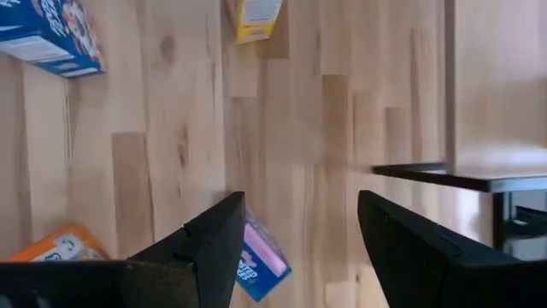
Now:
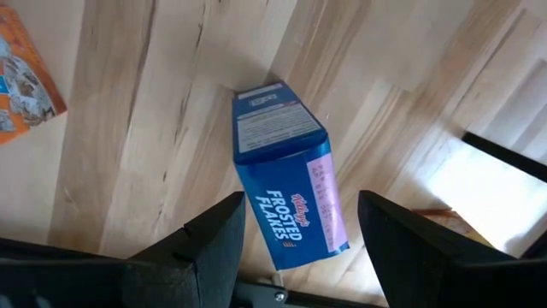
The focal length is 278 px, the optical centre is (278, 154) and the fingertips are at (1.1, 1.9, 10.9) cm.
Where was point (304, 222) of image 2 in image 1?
[253, 264]
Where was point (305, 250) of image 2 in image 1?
[262, 281]
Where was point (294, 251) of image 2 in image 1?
[257, 284]
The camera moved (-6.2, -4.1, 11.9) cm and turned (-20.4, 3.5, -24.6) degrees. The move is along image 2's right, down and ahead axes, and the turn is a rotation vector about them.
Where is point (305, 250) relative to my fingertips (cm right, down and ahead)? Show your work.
In image 1: (262, 281)
Lens distortion: small
Corrected for the turn = (262, 281) rotated by (20.4, -3.5, 24.6) degrees = (220, 158)
Disparity in y = 158 − 250 = -92 px
Pixels from centre = 158 − 154 = 4 px
Depth = (focal length × move down − pixels from centre × move ahead) ÷ disparity = (278 × (-4.1) − 4 × 11.9) ÷ (-92) = (-1139.8 − 47.6) ÷ (-92) = -1187.4 ÷ (-92) = 12.9 cm
Right of the camera = (x − centre x) × depth ÷ focal length = (305 − 278) × 12.9 ÷ 278 = 1.3 cm
Down from the camera = (y − centre y) × depth ÷ focal length = (250 − 154) × 12.9 ÷ 278 = 4.5 cm
Offset = (right, down, depth) − fingertips = (1.3, 4.5, 12.9) − (1.1, 1.9, 10.9) = (0.2, 2.6, 2.0) cm
Would closing now pinch that exact spot? no
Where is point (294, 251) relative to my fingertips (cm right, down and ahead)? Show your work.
In image 1: (257, 284)
Lens distortion: small
Corrected for the turn = (257, 284) rotated by (20.4, -3.5, 24.6) degrees = (214, 158)
Disparity in y = 158 − 251 = -93 px
Pixels from centre = 158 − 154 = 4 px
Depth = (focal length × move down − pixels from centre × move ahead) ÷ disparity = (278 × (-4.1) − 4 × 11.9) ÷ (-93) = (-1139.8 − 47.6) ÷ (-93) = -1187.4 ÷ (-93) = 12.8 cm
Right of the camera = (x − centre x) × depth ÷ focal length = (294 − 278) × 12.8 ÷ 278 = 0.7 cm
Down from the camera = (y − centre y) × depth ÷ focal length = (251 − 154) × 12.8 ÷ 278 = 4.5 cm
Offset = (right, down, depth) − fingertips = (0.7, 4.5, 12.8) − (1.1, 1.9, 10.9) = (-0.4, 2.6, 1.9) cm
Would closing now pinch that exact spot? no
